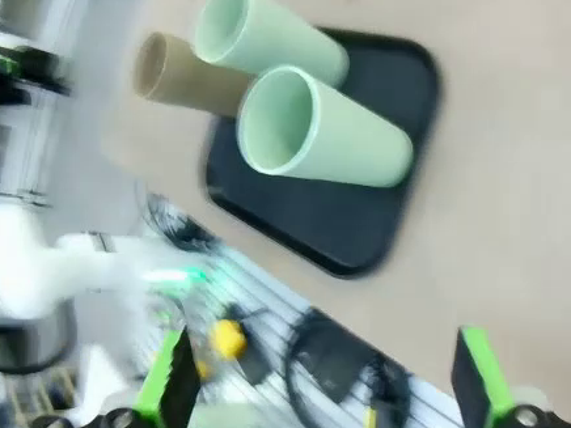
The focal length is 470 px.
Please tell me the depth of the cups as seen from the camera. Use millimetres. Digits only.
351

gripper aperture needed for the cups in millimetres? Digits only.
79

